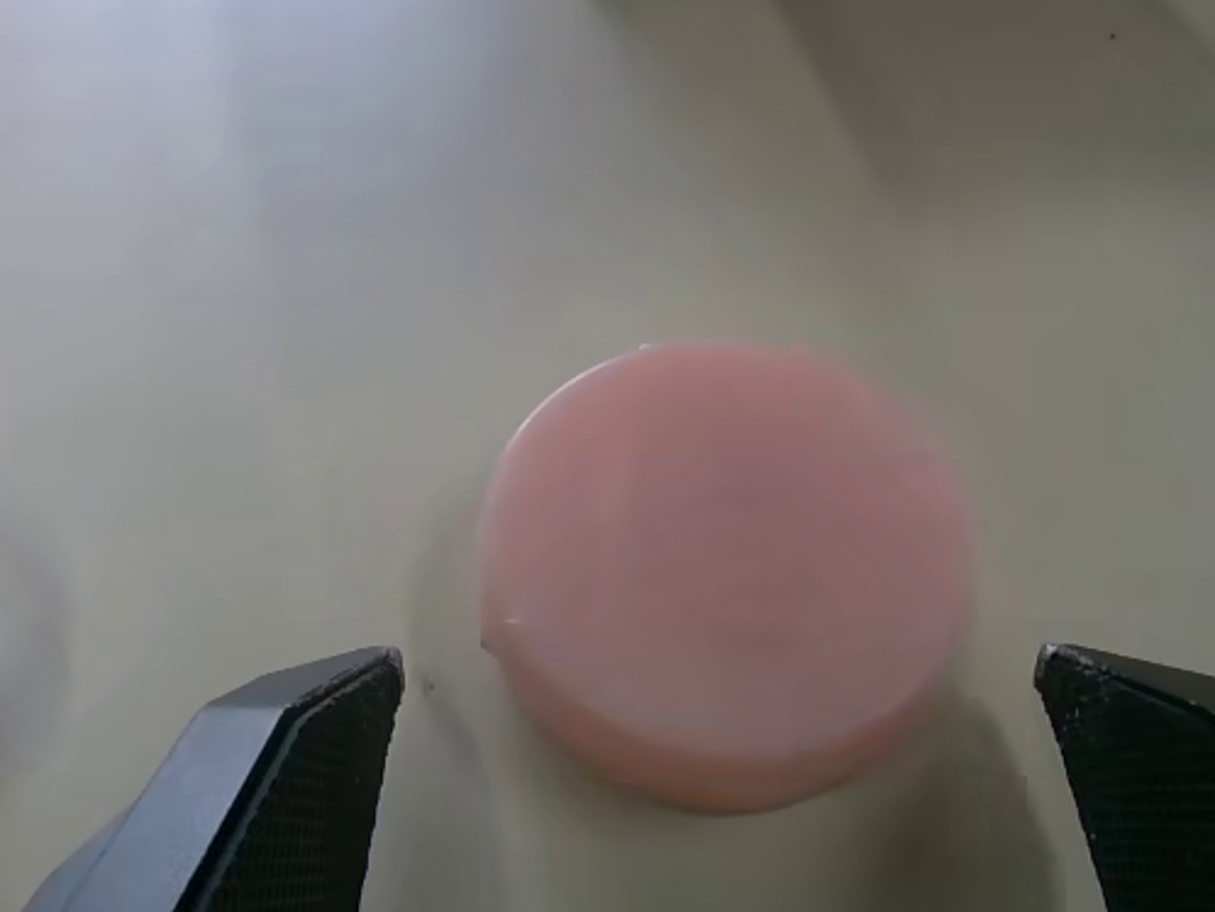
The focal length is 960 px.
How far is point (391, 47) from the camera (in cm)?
18.0
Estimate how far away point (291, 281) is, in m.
0.148
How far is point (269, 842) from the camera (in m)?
0.067
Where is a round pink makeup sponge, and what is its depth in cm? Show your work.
Location: (725, 532)
Opposite edges: (484, 577), (967, 577)
Span in pixels = 967 − 484 = 483 px
True span ≈ 5.1 cm
Depth = focal length × true span / span in pixels = 960 × 5.1 / 483 = 10.1 cm
